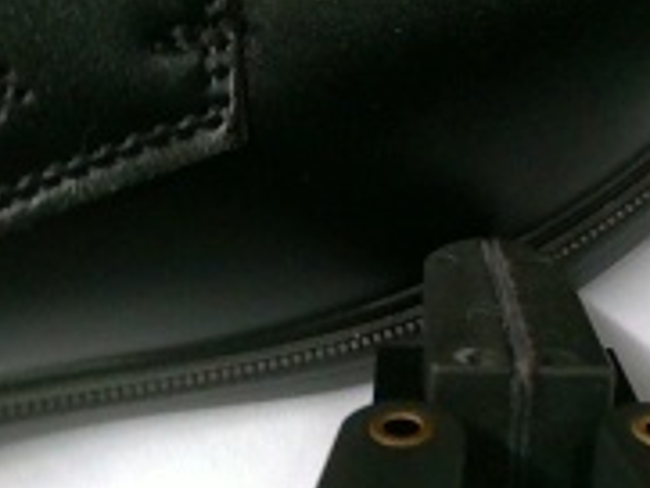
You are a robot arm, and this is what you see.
which one closer to camera, the surface at (375, 471) or the surface at (84, 457)?

the surface at (375, 471)

From the camera's point of view, which is nearer: the surface at (317, 87) or the surface at (579, 435)?

the surface at (579, 435)

camera to the surface at (411, 349) distance pls
Use cm. Roughly is fine.

about 9 centimeters

I'd like the distance from the camera to the surface at (70, 138). Use cm. Roughly is fine.

about 10 centimeters

In this picture, how far from the camera is the surface at (515, 202) in cm? Roughly is fine.

about 10 centimeters

how far away is the surface at (515, 202) from the surface at (579, 435)
Use cm. Roughly is fine.

about 4 centimeters

